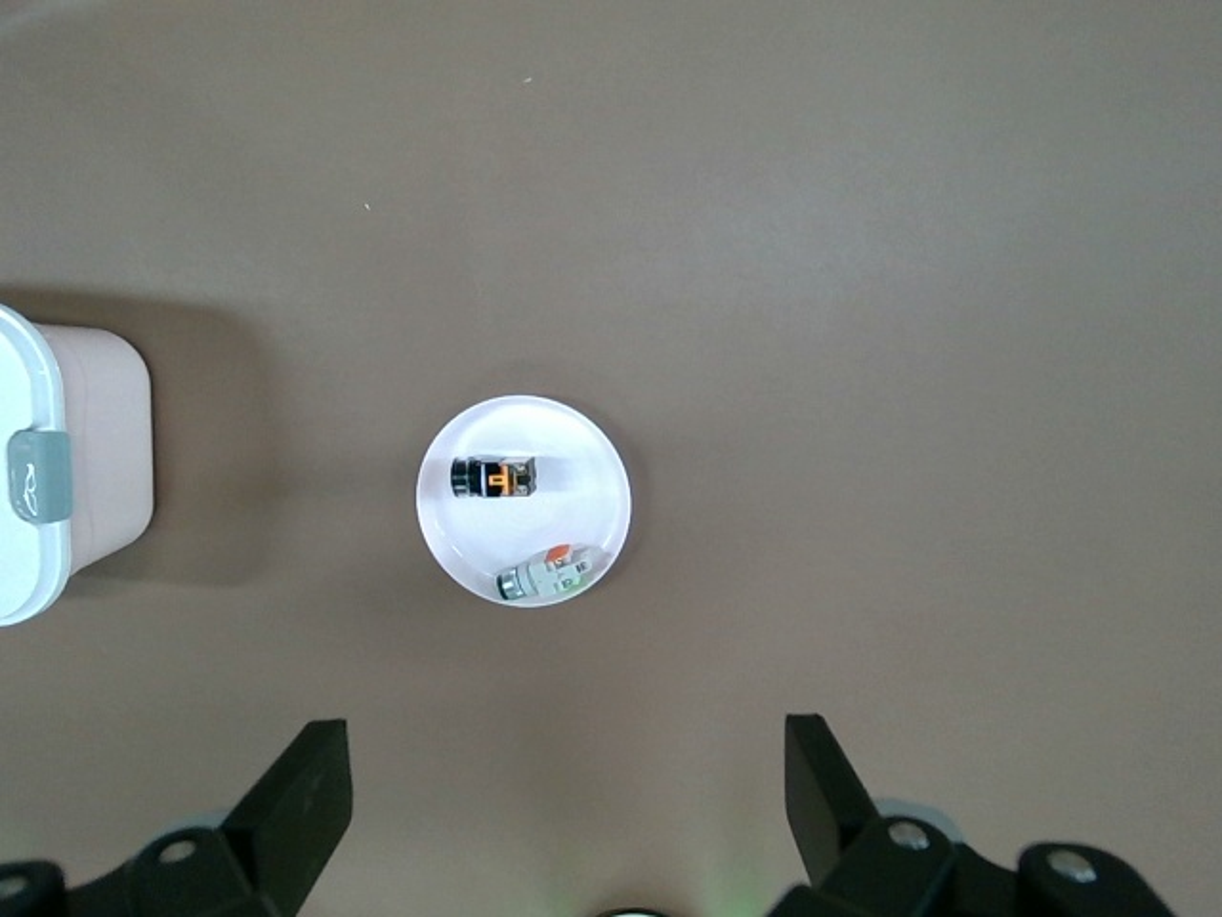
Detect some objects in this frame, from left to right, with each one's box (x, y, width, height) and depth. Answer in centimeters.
- white plastic container: [0, 306, 153, 321], 54.6 cm
- white plate: [416, 395, 216, 213], 63.8 cm

